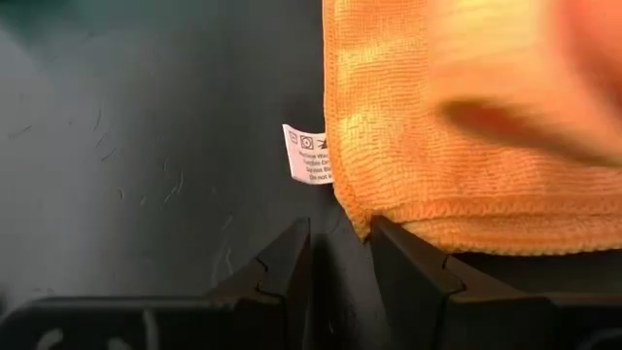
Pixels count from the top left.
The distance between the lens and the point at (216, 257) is 4.8 inches.
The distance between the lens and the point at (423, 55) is 5.1 inches.
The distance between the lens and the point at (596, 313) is 1.4 inches.
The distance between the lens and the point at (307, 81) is 5.9 inches.
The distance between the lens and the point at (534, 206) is 3.8 inches.
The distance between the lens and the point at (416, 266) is 2.8 inches.
